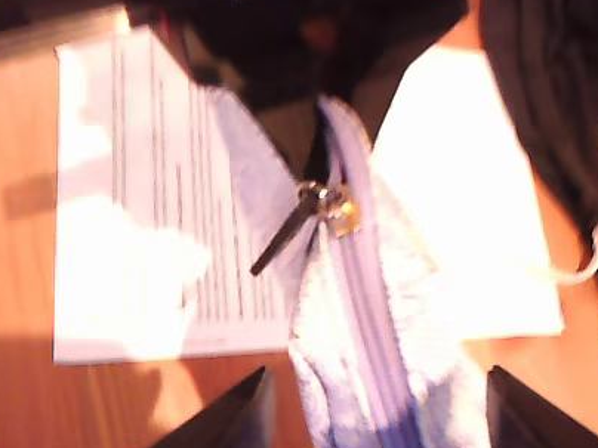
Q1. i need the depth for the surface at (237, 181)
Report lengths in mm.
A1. Approx. 404 millimetres

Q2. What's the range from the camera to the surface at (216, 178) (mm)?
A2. Approx. 402 millimetres

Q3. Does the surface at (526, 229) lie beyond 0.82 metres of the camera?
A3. No

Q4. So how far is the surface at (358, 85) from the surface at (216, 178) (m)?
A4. Approx. 0.223 metres

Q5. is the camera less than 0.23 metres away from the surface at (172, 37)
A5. Yes

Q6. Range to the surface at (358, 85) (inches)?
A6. Approx. 7.4 inches

